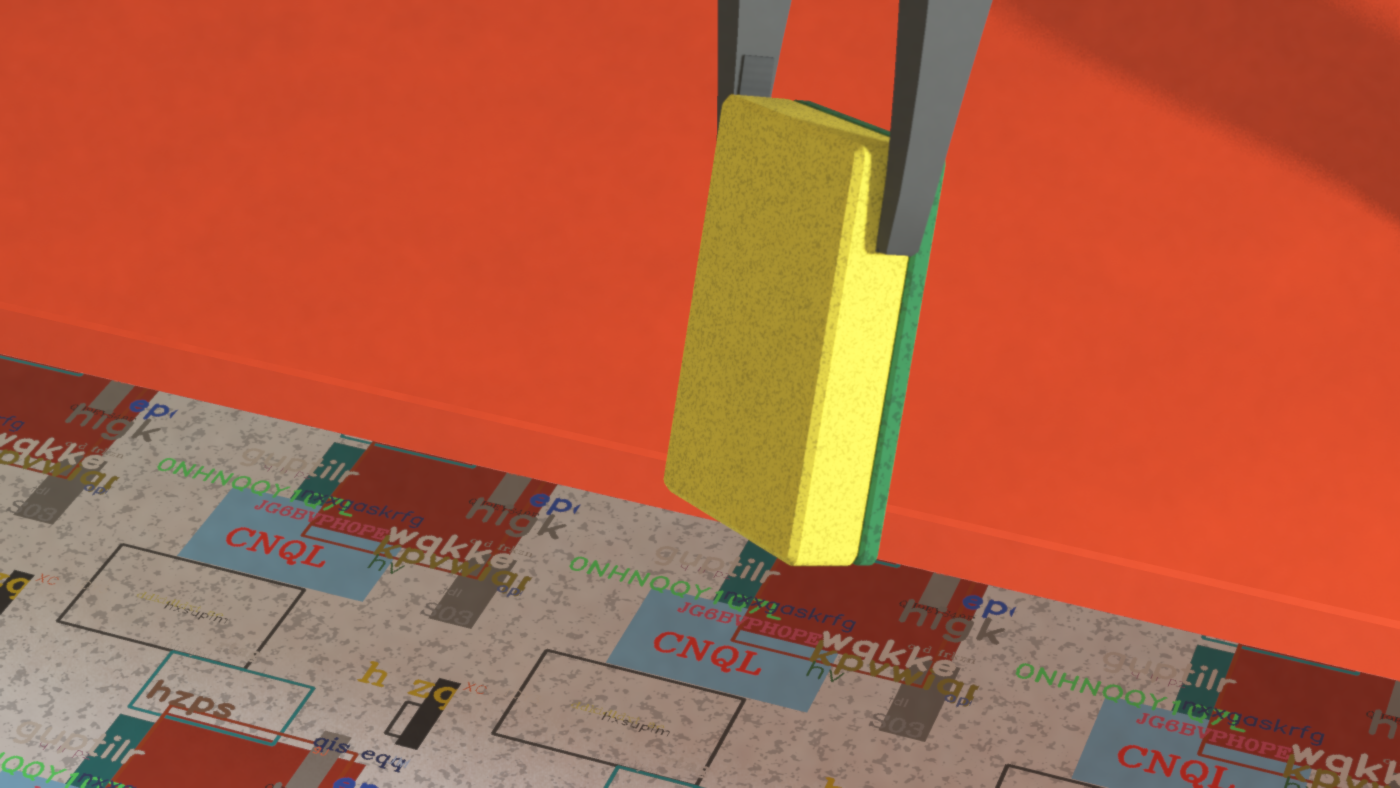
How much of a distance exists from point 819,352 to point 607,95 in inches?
25.61

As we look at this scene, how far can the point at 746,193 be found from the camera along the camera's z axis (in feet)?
2.903

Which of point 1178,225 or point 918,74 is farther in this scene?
point 1178,225

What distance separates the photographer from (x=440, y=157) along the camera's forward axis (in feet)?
4.728

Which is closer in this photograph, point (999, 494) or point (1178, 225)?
point (999, 494)

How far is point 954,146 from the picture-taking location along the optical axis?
145.1cm

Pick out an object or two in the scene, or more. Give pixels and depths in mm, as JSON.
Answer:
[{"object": "sponge", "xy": [796, 336], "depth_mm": 861}]

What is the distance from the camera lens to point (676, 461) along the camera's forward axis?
2.999 feet

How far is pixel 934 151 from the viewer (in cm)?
83.6

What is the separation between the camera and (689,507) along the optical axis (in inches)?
50.11

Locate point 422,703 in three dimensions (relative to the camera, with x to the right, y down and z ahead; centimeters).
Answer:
(-18.6, 20.8, 221.1)

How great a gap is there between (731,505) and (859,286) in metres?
0.077

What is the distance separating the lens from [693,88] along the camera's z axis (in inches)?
58.71

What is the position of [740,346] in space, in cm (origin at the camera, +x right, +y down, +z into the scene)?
(1.1, -1.3, 88.6)

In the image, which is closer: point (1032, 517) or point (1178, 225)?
point (1032, 517)

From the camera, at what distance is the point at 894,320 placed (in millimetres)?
856

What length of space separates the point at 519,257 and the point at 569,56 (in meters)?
0.170

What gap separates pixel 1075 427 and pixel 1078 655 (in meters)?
0.997
